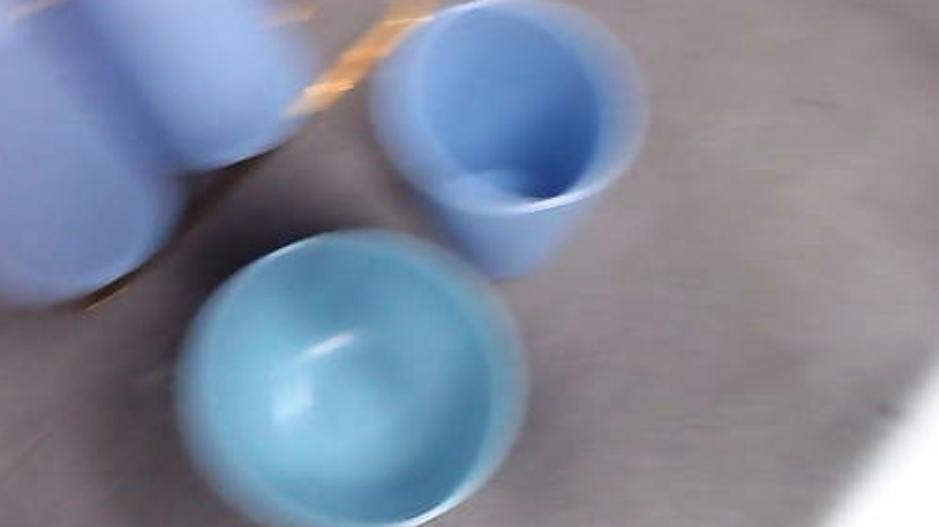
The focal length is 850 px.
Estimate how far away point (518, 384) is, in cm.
39.1
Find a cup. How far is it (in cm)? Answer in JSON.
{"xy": [510, 102], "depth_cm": 37.5}
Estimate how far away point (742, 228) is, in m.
0.421
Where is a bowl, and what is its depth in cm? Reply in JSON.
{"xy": [350, 375], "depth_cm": 37.5}
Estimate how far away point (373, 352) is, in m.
0.376
